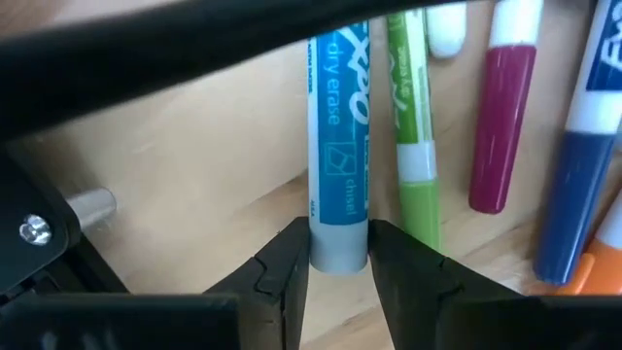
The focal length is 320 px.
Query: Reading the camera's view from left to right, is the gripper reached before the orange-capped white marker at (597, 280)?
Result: yes
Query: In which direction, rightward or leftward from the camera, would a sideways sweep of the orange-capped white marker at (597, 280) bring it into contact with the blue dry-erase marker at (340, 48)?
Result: leftward
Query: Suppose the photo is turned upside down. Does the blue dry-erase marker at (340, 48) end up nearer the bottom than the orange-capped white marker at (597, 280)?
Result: yes
